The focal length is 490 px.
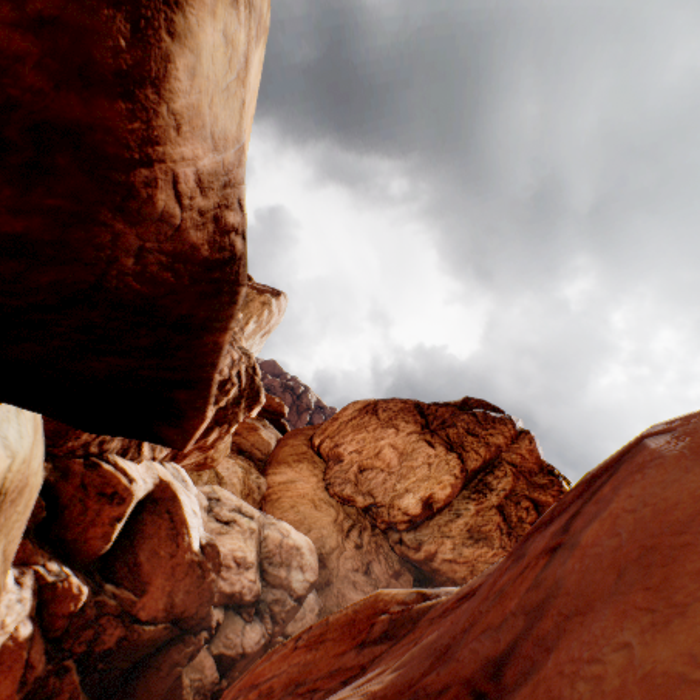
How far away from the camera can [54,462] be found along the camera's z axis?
659 inches

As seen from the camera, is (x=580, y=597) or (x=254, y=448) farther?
(x=254, y=448)

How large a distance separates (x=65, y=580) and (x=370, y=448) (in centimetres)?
2638

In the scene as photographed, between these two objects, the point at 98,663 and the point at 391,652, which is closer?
the point at 391,652

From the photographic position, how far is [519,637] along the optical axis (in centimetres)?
349

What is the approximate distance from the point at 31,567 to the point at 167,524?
487 cm

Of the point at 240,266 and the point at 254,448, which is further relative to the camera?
the point at 254,448

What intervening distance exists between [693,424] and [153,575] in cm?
1846

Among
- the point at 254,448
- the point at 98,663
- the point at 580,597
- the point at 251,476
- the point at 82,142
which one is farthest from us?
the point at 254,448

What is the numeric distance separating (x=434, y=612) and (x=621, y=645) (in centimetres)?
671

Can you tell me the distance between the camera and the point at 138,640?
55.5 ft

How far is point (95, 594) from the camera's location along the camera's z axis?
54.7ft

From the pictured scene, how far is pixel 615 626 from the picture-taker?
8.15 ft

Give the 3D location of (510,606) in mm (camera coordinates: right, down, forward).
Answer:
(1349, 2156, 4080)

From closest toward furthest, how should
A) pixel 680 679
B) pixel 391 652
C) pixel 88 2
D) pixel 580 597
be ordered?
pixel 88 2 → pixel 680 679 → pixel 580 597 → pixel 391 652

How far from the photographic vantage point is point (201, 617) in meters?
19.2

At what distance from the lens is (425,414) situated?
1644 inches

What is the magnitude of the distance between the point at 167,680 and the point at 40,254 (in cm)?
2211

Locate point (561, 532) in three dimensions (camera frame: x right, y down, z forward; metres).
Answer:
(1.94, 1.67, 4.45)

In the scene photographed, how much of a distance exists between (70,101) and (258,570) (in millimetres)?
33320

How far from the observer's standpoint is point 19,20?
118 centimetres

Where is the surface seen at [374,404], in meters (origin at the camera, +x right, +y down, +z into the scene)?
(2.26, 4.91, 43.84)

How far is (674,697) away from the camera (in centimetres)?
177
